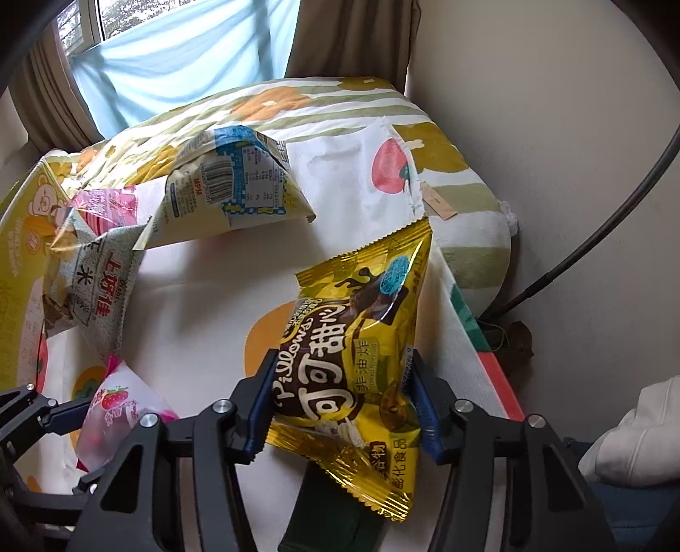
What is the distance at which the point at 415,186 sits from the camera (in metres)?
0.16

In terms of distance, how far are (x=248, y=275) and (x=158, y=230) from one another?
0.07 metres

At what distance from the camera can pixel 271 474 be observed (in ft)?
0.38

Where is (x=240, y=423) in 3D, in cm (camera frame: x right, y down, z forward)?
(-3.2, 4.4, 7.2)

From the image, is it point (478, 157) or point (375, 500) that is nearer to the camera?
point (375, 500)

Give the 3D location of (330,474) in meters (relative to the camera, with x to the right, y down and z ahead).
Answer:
(-0.004, 0.073, 0.084)

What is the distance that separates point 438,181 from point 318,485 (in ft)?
1.73

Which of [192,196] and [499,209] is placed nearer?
[192,196]

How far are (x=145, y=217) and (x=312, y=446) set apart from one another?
0.881ft

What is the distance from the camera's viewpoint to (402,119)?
619 millimetres

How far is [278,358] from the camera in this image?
0.333 feet

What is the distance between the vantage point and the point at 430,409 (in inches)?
2.92

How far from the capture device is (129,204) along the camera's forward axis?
211mm

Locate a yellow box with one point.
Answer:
(25, 237)

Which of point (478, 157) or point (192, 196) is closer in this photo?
point (192, 196)

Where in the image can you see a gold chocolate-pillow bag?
(352, 339)

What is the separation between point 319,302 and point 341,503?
104mm

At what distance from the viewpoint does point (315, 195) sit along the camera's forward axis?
8.47 inches

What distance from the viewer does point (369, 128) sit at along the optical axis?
0.25 metres
